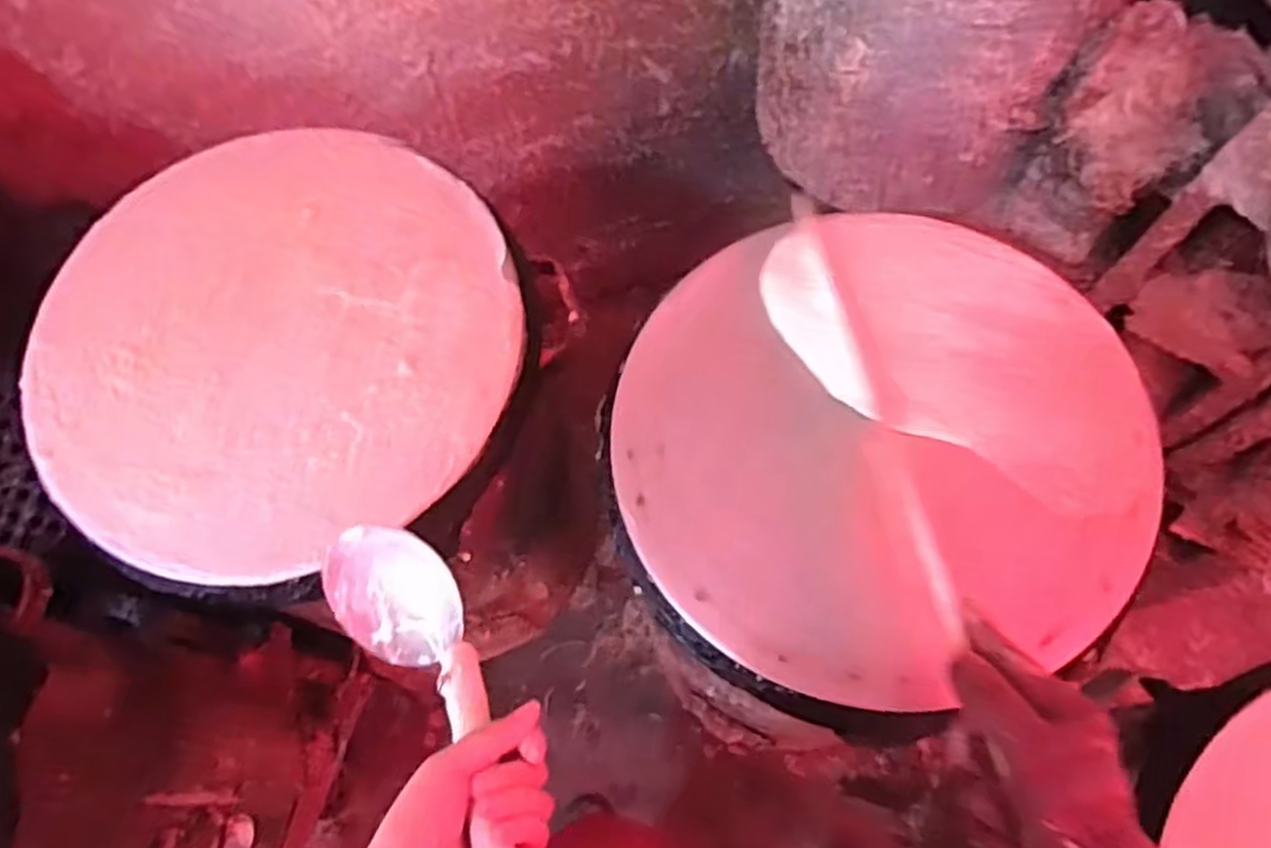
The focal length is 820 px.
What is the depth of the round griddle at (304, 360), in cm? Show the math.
Opposite edges: (23, 360), (524, 360)
True size ≈ 37.9 cm
Size in pixels = 524 - 23 = 501 px
Distance from the camera = focal length × true size / size in pixels = 820 × 37.9 / 501 = 62.0 cm
